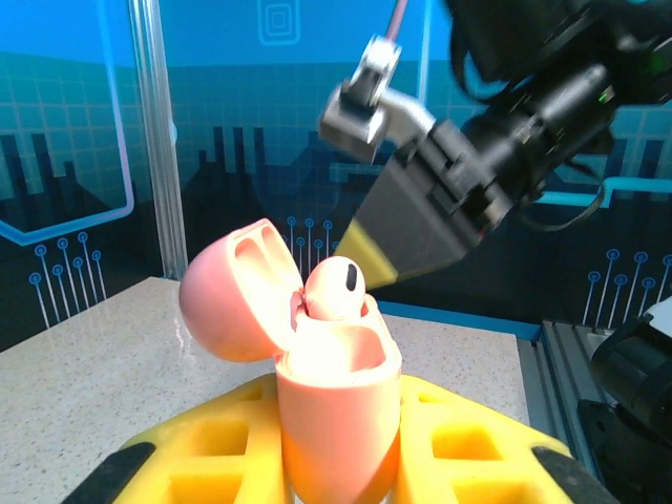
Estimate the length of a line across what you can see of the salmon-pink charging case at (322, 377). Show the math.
Real span ≈ 4.8 cm
Edges: (229, 235), (392, 483)
Span in pixels = sqrt((392 - 229)^2 + (483 - 235)^2) = 297 px
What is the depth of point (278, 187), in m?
0.771
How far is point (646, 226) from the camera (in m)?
0.594
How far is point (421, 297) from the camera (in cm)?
74.3
